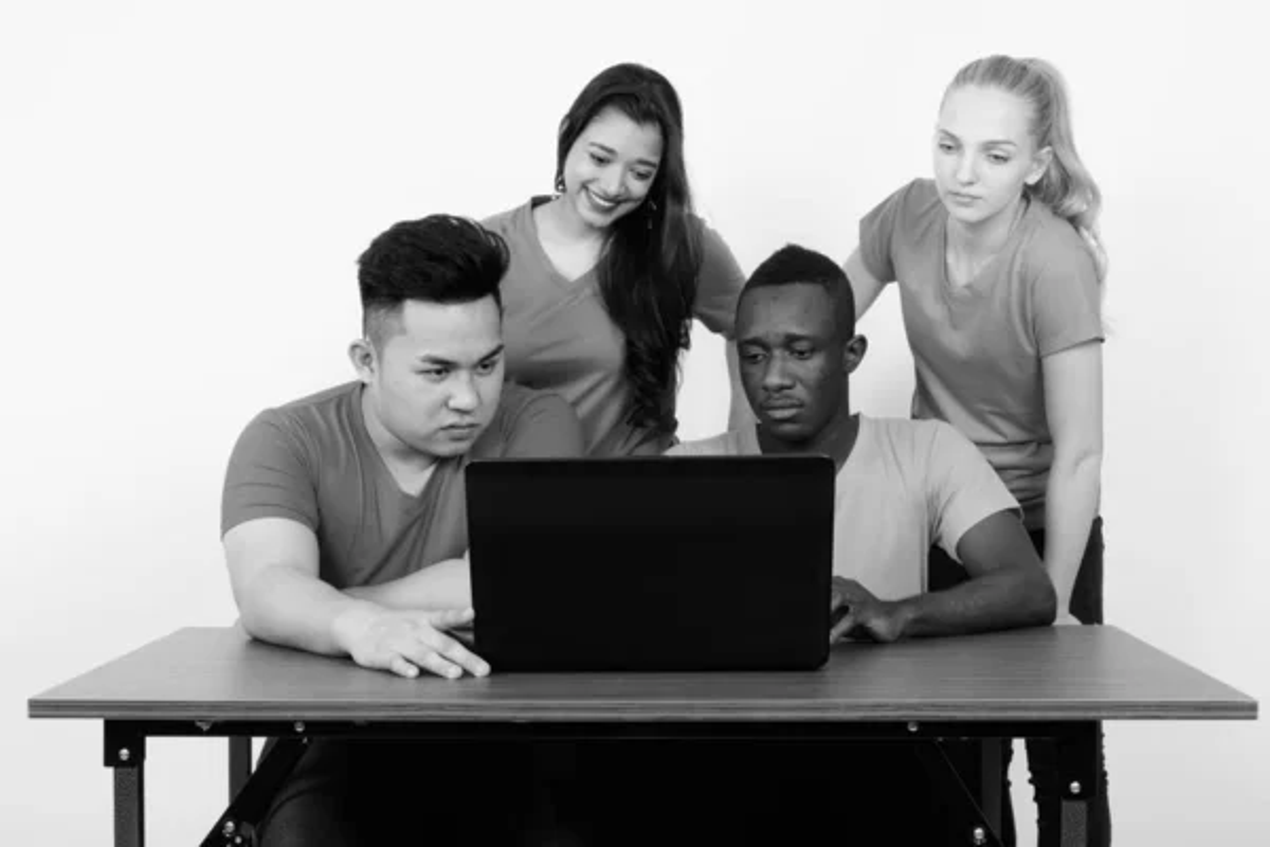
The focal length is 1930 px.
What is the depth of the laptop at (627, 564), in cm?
204.1
